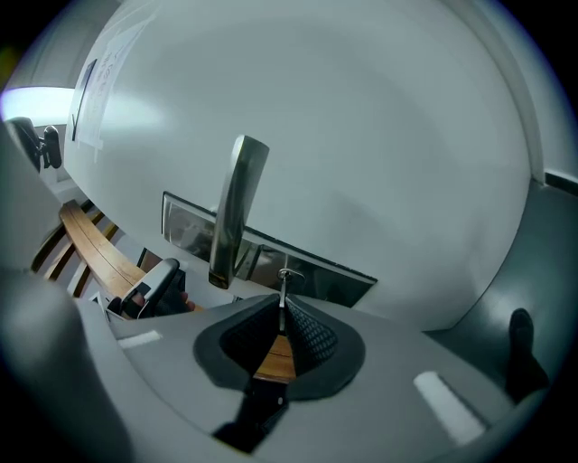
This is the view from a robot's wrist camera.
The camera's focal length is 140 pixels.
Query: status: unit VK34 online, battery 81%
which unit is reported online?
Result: Unit VK34 is reported online.
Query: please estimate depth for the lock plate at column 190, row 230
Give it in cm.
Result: 15.9 centimeters
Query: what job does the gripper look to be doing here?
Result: Working the door's lock or handle
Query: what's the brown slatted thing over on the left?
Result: It looks like a wooden bench.
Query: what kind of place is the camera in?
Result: It's indoors, right up against a plain pale door.
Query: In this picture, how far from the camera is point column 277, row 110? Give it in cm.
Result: 11.2 centimeters
